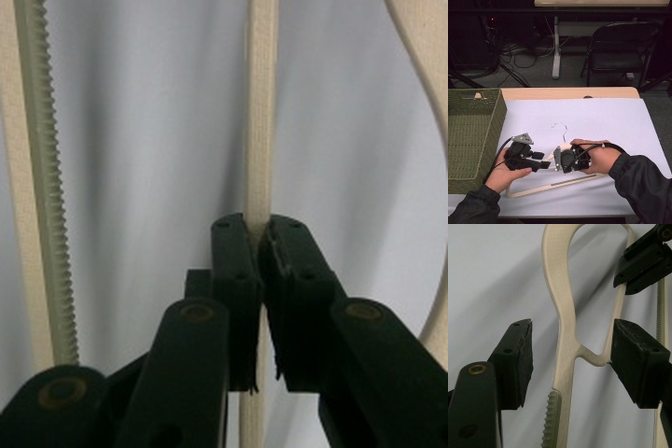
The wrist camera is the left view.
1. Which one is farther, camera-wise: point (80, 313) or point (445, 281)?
point (80, 313)
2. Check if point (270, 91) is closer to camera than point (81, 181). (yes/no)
yes
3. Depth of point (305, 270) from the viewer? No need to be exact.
76 millimeters
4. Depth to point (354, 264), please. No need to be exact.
192 millimeters
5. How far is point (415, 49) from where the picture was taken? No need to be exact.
77 millimeters
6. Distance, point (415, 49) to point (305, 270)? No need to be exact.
47 millimeters
